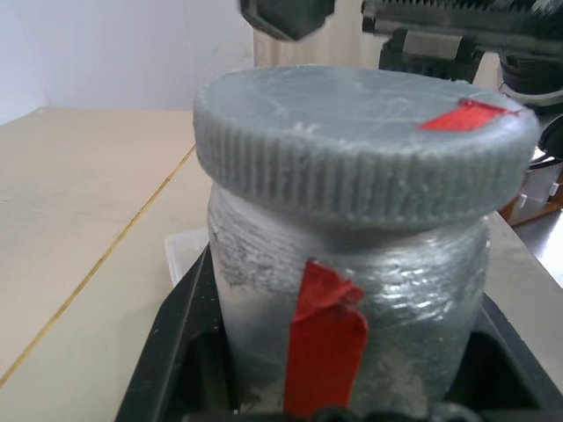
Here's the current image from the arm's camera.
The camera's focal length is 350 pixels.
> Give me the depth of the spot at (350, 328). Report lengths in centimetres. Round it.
about 6 centimetres
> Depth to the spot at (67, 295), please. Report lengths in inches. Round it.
about 10 inches
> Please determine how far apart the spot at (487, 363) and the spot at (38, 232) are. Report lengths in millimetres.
about 369 millimetres
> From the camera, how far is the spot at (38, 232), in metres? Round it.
about 0.32 metres
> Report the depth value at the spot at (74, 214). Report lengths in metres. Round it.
about 0.34 metres
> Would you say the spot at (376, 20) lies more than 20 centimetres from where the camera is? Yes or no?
no
